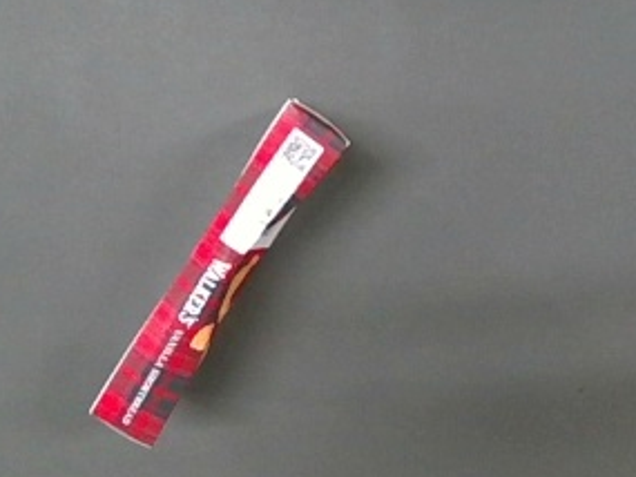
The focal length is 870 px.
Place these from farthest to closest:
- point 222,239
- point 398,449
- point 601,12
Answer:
point 398,449, point 601,12, point 222,239

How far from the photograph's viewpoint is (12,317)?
0.571 m

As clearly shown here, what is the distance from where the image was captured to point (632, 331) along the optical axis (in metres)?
0.576

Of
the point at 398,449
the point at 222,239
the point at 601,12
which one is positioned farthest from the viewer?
the point at 398,449

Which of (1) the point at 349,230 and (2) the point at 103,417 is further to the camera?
(1) the point at 349,230

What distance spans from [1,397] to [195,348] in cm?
16.0

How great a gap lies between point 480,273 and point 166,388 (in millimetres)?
215

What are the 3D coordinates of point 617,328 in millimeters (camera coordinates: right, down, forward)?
(199, 60, 575)

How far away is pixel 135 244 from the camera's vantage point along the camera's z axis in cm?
56.4

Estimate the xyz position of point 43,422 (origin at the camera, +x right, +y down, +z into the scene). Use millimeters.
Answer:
(-185, 124, 583)

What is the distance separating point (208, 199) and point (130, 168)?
0.176ft

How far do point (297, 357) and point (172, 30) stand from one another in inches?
8.91

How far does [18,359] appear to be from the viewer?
0.576 metres

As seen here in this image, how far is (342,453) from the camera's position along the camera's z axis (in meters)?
0.589

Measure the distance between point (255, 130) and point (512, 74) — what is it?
16.6 cm

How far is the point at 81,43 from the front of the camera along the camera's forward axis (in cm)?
54.4

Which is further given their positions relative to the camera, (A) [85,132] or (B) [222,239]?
(A) [85,132]

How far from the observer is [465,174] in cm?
55.7

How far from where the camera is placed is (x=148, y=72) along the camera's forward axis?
54.7 cm

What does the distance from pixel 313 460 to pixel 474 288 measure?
0.160 metres

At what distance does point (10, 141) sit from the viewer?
55.3 cm

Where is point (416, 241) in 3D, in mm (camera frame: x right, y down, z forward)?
(64, 2, 564)
